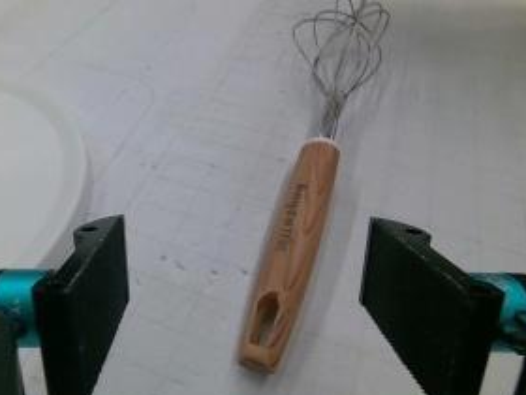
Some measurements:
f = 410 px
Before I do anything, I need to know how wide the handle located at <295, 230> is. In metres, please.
I'd put it at 0.021 metres.
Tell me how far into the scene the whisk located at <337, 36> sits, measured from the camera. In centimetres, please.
The whisk located at <337, 36> sits about 33.7 centimetres away.
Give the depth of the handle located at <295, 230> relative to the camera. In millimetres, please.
181 millimetres from the camera.
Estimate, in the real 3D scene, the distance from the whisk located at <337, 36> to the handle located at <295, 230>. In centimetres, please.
Around 23.3 centimetres.
